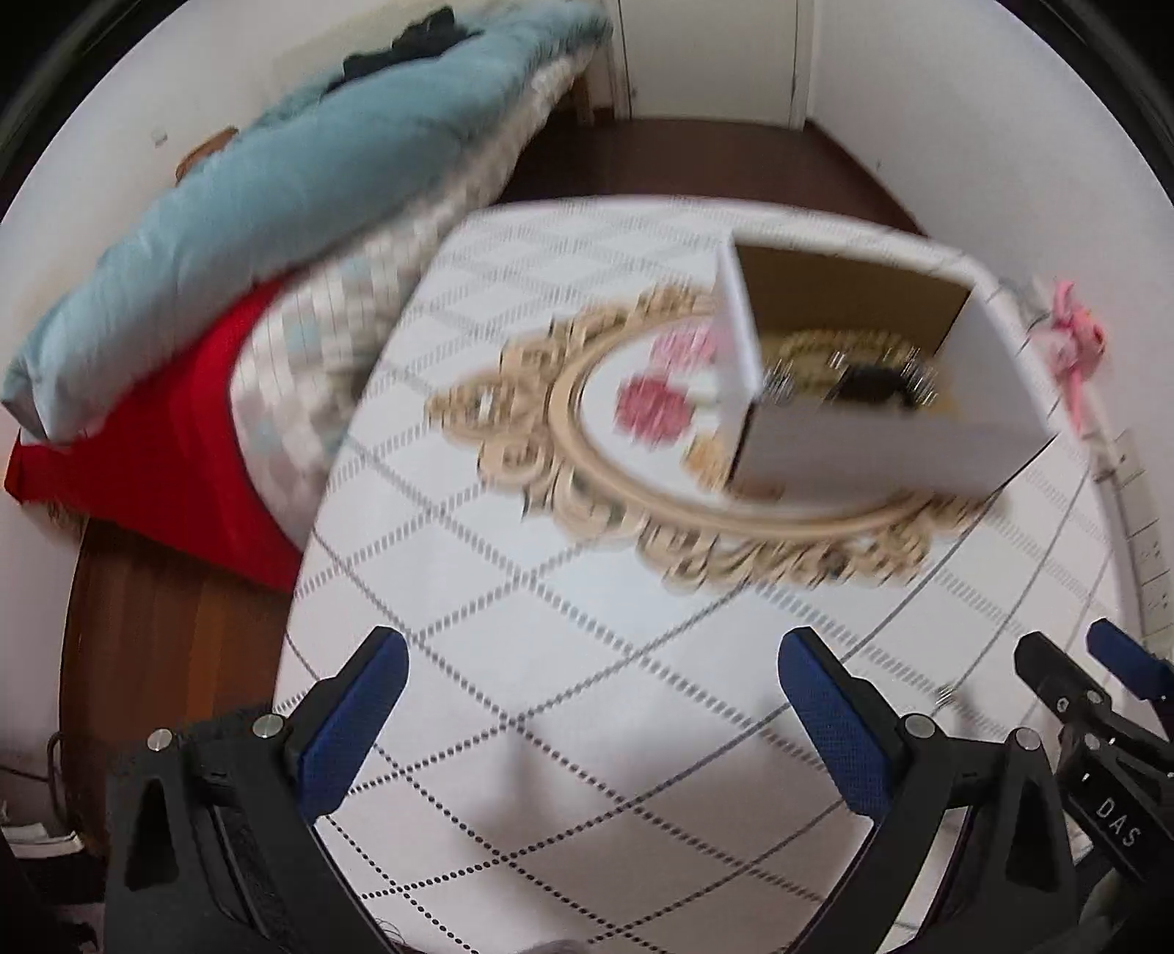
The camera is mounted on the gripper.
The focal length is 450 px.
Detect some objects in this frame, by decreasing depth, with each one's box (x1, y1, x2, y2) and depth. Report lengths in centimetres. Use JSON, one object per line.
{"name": "beaded bracelet", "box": [762, 329, 938, 410], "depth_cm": 19.8}
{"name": "white cardboard box", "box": [713, 239, 1054, 498], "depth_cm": 19.7}

